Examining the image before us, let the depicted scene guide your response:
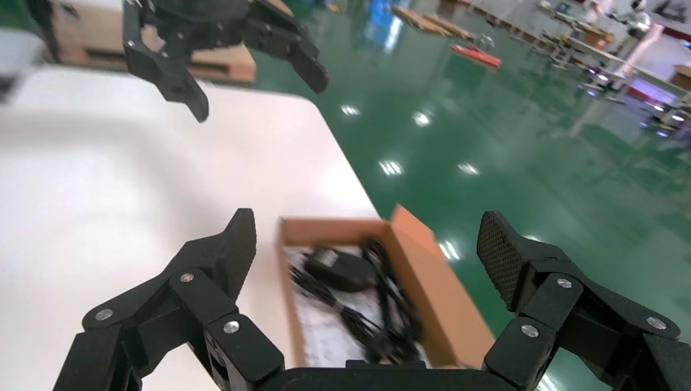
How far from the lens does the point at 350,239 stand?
0.56 metres

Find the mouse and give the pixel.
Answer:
(337, 270)

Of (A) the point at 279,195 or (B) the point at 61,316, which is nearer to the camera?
(B) the point at 61,316

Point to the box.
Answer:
(433, 278)

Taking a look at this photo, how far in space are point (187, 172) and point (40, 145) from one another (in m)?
0.24

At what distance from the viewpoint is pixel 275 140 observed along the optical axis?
2.562 ft

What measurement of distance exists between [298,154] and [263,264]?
30.4 cm

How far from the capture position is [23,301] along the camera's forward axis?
40.7 centimetres

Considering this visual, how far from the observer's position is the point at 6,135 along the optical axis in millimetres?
587

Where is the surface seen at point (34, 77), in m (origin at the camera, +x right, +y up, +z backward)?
(-0.639, 0.249, -0.719)

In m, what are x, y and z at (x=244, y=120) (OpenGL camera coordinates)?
(-0.234, 0.177, -0.800)

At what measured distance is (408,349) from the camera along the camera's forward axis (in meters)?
0.43

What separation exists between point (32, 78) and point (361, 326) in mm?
816

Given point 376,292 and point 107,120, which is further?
point 107,120

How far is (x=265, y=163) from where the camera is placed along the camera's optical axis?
0.71 m

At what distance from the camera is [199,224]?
1.825 ft

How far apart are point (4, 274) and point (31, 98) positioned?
1.384ft

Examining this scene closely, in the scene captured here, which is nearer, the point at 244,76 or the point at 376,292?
the point at 376,292

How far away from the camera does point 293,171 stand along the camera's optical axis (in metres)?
0.72

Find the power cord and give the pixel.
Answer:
(392, 303)
